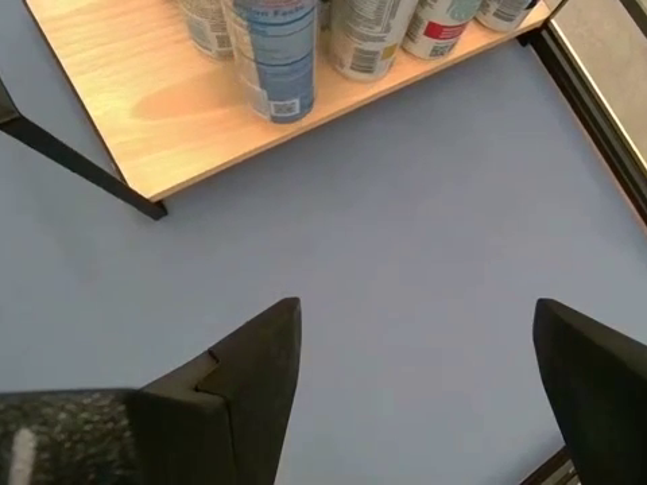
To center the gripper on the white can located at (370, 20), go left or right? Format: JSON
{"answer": "left"}

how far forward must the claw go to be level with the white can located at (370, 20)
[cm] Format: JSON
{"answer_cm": 21.7}

